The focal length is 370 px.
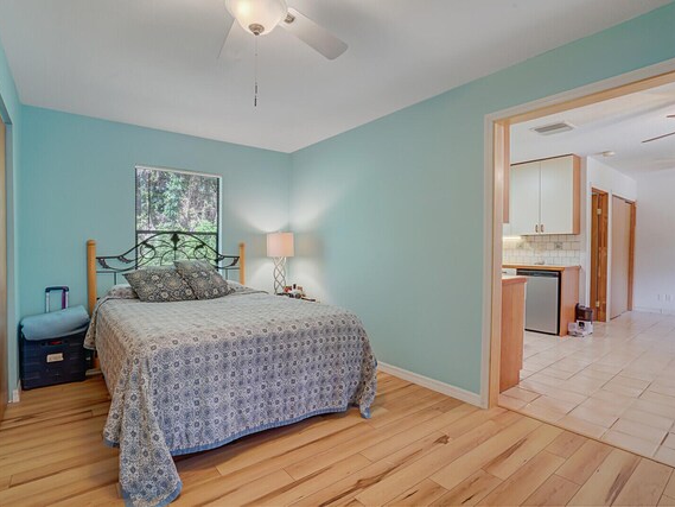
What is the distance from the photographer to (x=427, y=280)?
3.23 meters

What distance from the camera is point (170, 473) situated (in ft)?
5.75

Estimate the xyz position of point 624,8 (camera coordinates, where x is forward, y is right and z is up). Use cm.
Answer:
(199, 153, 130)

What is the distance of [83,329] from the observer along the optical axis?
3.23m

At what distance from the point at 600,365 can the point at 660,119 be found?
2444 millimetres

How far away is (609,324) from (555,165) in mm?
2528

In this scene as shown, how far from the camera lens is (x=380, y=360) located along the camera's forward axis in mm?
3706

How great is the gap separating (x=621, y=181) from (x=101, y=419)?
7.60 m

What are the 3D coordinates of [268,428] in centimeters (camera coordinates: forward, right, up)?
(228, -42, -107)

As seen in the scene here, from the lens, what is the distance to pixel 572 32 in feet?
7.27

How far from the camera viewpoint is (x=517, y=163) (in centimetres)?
559

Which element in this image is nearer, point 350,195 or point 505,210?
point 505,210

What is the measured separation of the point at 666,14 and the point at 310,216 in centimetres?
352

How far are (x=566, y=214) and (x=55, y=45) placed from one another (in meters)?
5.64

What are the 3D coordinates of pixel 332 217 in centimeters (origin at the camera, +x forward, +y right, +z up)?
(434, -6, 41)

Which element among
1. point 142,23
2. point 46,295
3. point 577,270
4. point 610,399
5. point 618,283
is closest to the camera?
point 142,23

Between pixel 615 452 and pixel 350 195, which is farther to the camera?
pixel 350 195

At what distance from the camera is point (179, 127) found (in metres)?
3.93

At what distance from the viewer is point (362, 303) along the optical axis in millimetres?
3961

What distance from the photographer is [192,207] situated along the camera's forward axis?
4.33 metres

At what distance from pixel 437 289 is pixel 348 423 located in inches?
51.3

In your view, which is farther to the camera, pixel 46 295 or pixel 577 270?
pixel 577 270

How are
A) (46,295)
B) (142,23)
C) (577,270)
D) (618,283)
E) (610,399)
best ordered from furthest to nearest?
(618,283), (577,270), (46,295), (610,399), (142,23)
